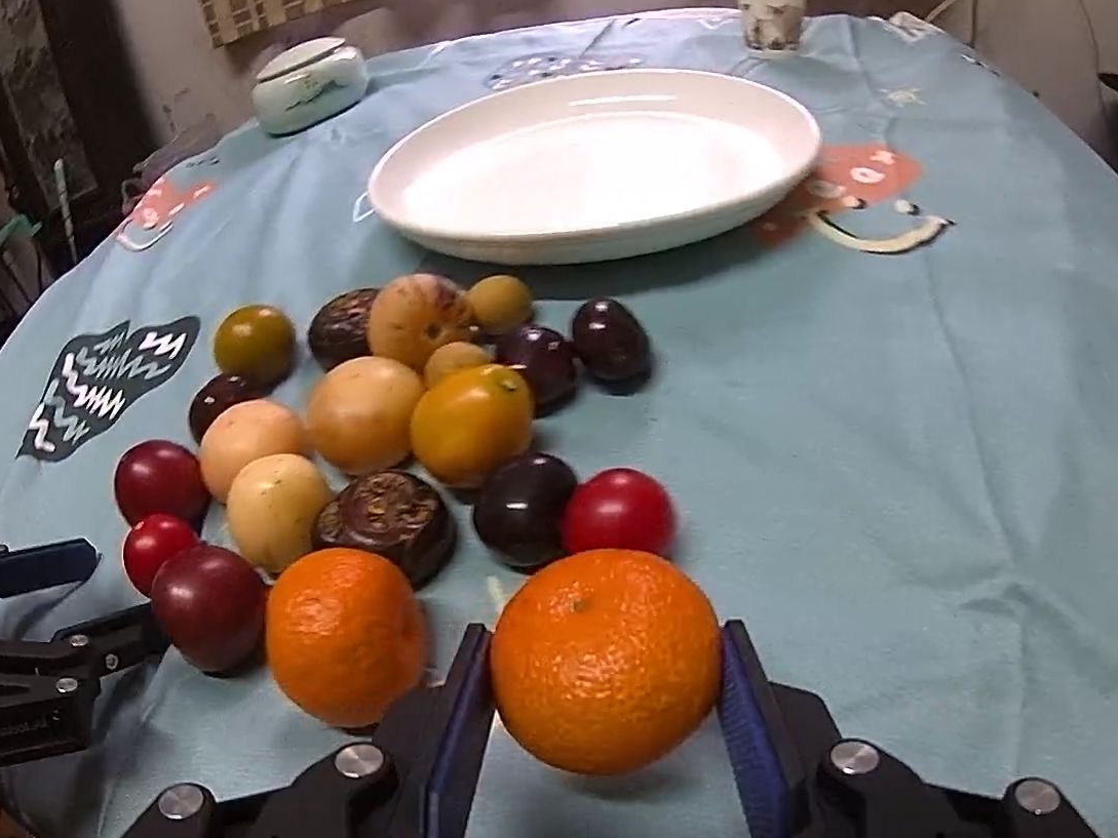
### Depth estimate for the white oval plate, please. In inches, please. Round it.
Somewhere near 13 inches.

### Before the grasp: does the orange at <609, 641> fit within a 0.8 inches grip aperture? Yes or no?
No

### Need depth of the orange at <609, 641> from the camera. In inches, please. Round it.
The camera is 4 inches from the orange at <609, 641>.

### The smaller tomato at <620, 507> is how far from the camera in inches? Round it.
The camera is 7 inches from the smaller tomato at <620, 507>.

